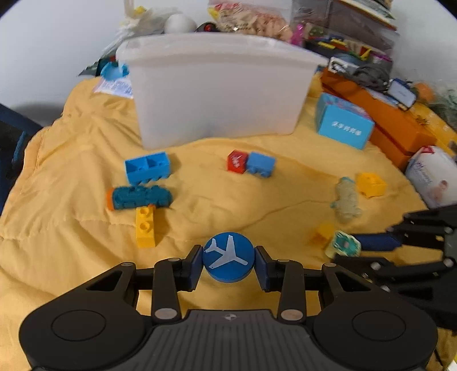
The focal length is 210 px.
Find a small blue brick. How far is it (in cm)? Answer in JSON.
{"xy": [262, 164], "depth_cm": 23.6}
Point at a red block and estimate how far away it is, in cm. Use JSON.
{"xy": [237, 160], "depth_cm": 23.3}
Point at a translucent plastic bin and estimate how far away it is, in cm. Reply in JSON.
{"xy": [197, 85], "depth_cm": 20.4}
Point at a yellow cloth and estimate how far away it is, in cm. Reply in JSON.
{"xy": [60, 236], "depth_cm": 15.2}
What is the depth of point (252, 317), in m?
0.058
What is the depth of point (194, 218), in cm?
19.3
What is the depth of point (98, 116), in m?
0.260
